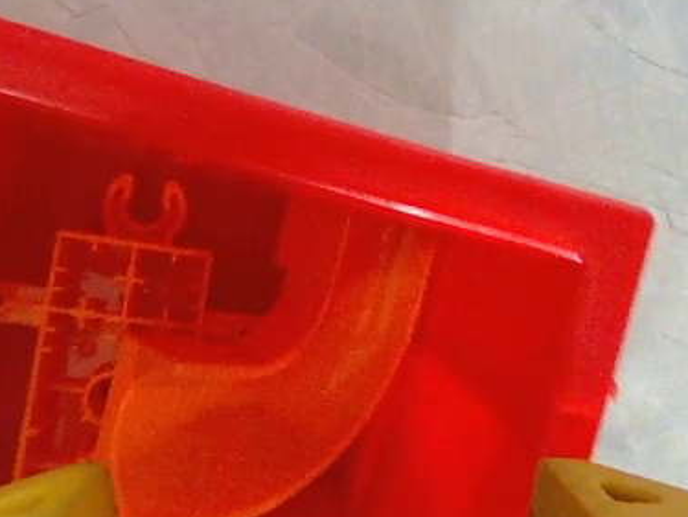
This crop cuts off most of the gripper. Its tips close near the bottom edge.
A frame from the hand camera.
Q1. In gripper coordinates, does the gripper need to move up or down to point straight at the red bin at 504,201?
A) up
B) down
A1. A

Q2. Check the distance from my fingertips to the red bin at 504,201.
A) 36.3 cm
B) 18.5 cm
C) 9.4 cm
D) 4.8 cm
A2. D

